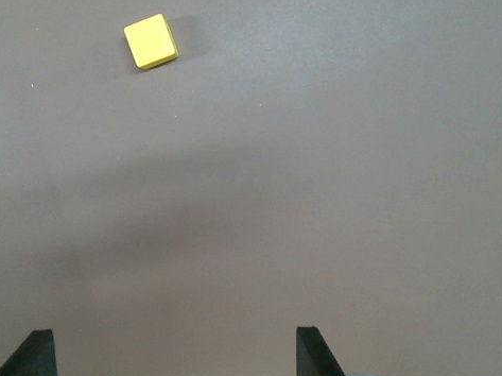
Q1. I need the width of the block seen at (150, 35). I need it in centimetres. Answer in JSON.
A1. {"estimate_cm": 5.3}

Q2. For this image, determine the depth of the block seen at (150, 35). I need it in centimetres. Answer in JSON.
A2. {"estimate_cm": 49.3}

